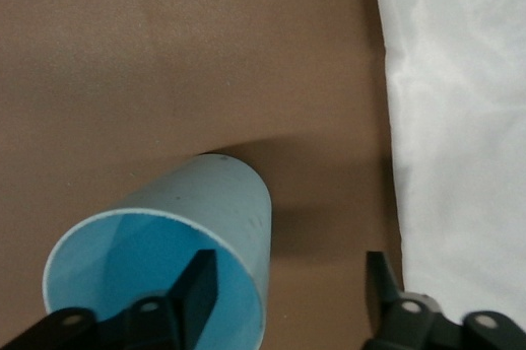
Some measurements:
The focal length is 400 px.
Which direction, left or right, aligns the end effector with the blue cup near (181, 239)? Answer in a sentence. Relative to the end effector, the blue cup near (181, 239) falls on the left.
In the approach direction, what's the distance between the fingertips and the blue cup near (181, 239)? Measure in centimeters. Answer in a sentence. The blue cup near (181, 239) lies ahead of the gripper tips, along the gripper axis, by 4.5 cm.
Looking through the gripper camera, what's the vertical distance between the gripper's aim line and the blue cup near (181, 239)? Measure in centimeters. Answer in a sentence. Seen from the wrist camera, the blue cup near (181, 239) sits off the gripper axis vertically, at 0.4 cm up.
